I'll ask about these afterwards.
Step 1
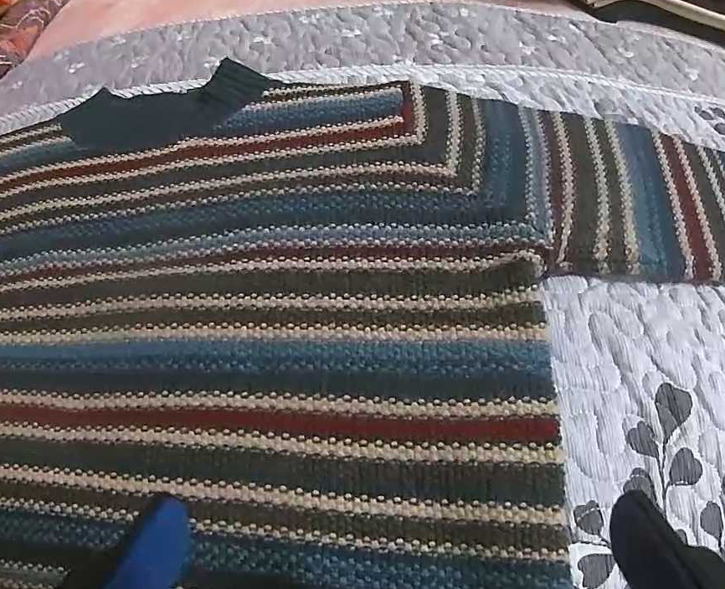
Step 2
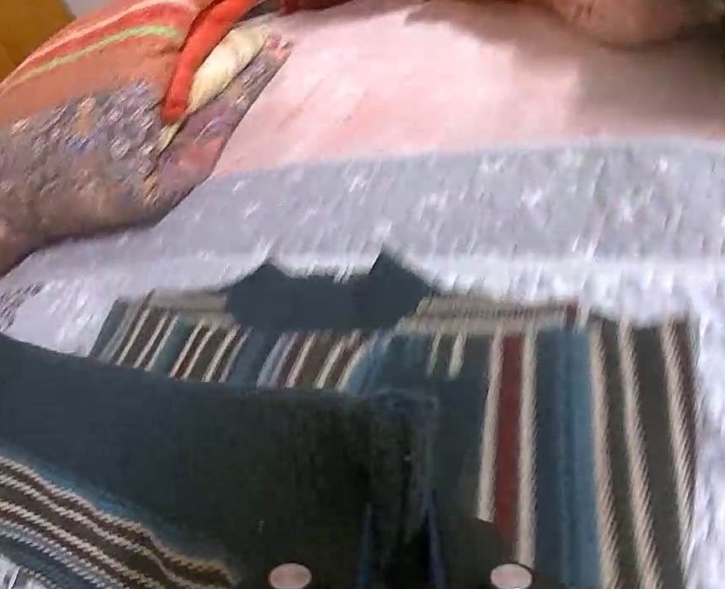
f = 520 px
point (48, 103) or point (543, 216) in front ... Point (543, 216)
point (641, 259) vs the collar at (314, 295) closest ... Point (641, 259)
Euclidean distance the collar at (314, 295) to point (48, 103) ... 51 centimetres
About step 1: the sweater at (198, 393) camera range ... 24 centimetres
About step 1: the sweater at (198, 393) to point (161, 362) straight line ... 3 centimetres
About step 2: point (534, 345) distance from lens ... 31 centimetres
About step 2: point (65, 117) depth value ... 56 centimetres
